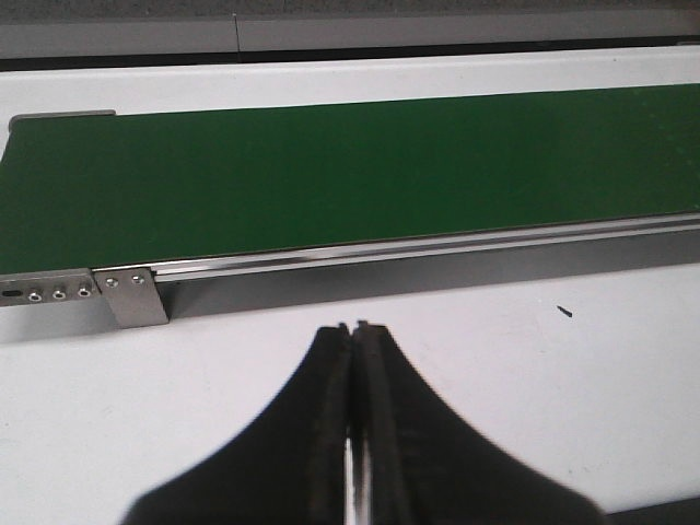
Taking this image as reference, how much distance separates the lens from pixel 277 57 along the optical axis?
0.601m

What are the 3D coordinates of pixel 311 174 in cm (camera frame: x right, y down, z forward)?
(-3.0, -4.7, 39.9)

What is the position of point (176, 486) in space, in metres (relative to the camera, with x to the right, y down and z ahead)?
(-0.020, 0.028, 0.062)

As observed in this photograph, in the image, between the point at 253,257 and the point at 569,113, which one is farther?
the point at 569,113

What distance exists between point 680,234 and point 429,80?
0.291 meters

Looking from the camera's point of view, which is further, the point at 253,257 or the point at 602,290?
the point at 602,290

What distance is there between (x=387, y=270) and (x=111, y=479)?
237 millimetres

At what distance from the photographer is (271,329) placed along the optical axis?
1.291 feet

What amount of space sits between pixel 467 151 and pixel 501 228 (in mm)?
79

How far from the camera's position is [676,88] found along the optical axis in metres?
0.492

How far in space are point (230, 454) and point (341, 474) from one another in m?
0.015

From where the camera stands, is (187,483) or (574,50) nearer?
(187,483)

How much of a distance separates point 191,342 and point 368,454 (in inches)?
12.72

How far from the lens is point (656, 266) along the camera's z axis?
1.479ft

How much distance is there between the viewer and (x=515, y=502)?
6.0cm

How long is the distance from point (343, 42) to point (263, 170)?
266 millimetres

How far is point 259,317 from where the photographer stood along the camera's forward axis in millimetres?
398

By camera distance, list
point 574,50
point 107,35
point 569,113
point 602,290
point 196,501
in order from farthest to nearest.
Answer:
1. point 574,50
2. point 107,35
3. point 569,113
4. point 602,290
5. point 196,501

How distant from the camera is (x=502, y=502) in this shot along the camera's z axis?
0.060 m

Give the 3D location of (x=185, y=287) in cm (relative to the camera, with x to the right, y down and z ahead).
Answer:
(-12.6, 3.7, 41.0)

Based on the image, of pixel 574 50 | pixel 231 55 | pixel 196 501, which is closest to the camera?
pixel 196 501

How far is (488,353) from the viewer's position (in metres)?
0.392

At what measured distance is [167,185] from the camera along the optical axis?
383 millimetres
